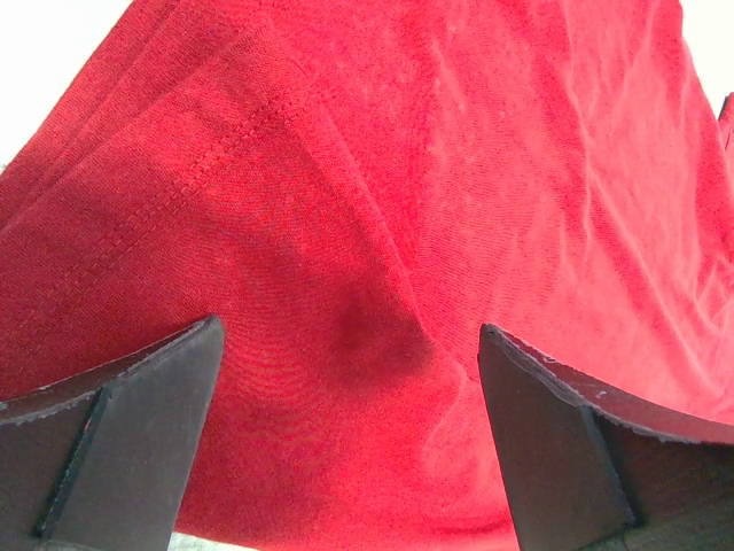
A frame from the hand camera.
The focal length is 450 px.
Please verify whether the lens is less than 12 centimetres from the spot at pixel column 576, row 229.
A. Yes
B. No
B.

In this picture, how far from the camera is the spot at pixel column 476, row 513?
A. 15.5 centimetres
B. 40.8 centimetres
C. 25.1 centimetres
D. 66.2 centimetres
C.

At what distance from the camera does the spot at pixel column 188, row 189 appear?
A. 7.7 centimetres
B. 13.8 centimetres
B.

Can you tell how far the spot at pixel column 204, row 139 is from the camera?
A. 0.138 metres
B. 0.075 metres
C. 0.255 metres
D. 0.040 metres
A.

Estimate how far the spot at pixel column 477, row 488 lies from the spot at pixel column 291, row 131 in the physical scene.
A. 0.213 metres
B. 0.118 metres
A.

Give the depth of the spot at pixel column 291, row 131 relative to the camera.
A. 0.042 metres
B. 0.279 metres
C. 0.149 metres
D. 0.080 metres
C.

